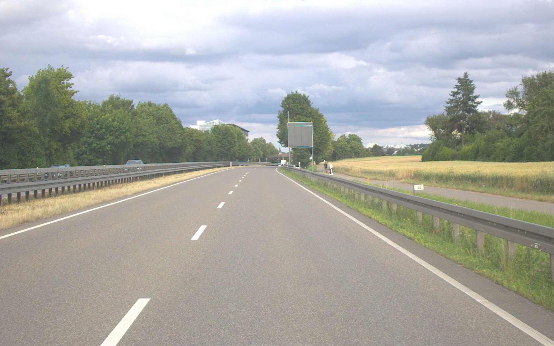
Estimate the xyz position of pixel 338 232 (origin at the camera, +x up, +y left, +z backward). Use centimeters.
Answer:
(-129, -131, -2038)

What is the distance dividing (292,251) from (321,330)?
756 centimetres

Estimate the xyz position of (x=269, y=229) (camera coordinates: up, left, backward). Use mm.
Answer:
(-1273, 116, -21197)

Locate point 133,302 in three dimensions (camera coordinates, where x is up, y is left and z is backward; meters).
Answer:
(-1.40, 1.50, -10.51)

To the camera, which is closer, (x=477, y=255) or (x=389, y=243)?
(x=477, y=255)

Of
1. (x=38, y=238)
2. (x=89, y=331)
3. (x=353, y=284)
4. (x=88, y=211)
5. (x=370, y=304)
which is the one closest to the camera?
(x=89, y=331)

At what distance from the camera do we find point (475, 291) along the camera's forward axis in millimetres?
11360

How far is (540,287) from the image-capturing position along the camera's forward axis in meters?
11.8

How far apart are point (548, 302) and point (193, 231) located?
11.5 m

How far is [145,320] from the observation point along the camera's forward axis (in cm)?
932

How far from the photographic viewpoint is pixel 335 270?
44.6 feet

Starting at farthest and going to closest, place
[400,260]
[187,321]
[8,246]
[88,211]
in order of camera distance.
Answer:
[88,211] → [8,246] → [400,260] → [187,321]

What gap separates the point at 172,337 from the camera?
8496 mm

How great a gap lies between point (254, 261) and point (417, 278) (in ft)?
9.83

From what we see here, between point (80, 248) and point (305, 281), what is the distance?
5.60 m

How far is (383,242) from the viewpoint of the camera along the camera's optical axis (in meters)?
17.9

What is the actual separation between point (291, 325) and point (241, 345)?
3.39 ft

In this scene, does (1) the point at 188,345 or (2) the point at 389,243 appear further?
(2) the point at 389,243

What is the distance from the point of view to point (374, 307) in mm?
10180

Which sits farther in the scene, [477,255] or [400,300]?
[477,255]

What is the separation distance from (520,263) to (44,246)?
27.0 ft

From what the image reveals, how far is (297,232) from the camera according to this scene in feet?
66.5

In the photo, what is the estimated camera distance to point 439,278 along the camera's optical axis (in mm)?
12789
